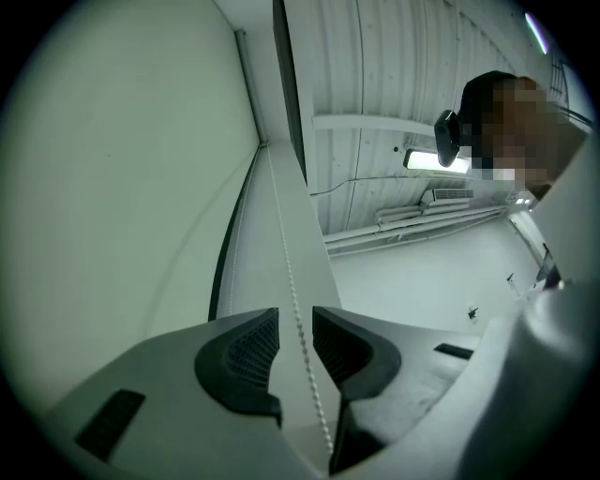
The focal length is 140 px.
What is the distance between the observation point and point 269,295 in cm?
25.1

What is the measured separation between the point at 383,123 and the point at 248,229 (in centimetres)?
154.2

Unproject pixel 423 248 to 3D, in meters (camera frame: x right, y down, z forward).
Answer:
(2.314, 0.178, 2.162)

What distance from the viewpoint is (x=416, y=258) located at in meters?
2.090

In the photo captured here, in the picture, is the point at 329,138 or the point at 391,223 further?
the point at 391,223

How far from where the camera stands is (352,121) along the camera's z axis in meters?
0.988

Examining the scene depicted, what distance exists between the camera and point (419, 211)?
6.786ft

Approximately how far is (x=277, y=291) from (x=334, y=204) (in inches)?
78.00

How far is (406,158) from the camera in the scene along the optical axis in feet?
4.008

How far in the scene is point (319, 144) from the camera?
137.9cm

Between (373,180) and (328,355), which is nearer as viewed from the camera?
(328,355)

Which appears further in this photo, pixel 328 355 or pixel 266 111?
pixel 266 111

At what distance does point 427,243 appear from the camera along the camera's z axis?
2.215 metres

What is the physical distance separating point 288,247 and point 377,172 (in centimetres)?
199.7

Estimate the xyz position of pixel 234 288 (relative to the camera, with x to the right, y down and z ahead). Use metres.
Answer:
(-0.132, 0.099, 0.265)

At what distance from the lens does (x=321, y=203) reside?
2.015m

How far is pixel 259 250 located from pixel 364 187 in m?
2.001

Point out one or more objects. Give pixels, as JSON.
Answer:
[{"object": "bead chain", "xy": [292, 281]}]
